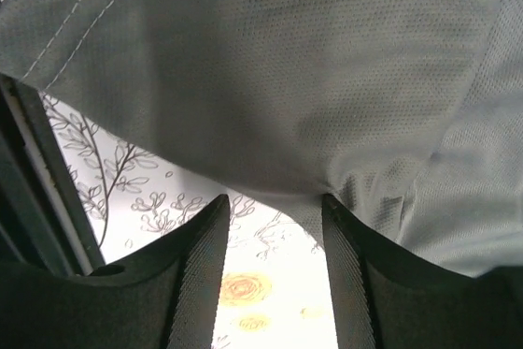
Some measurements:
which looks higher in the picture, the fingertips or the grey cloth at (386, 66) The grey cloth at (386, 66) is higher in the picture.
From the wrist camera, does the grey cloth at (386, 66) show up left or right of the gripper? It's right for the grey cloth at (386, 66).
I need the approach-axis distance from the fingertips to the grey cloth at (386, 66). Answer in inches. I'd say 0.6 inches.
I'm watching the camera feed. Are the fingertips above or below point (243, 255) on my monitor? In the image, the fingertips are above point (243, 255).
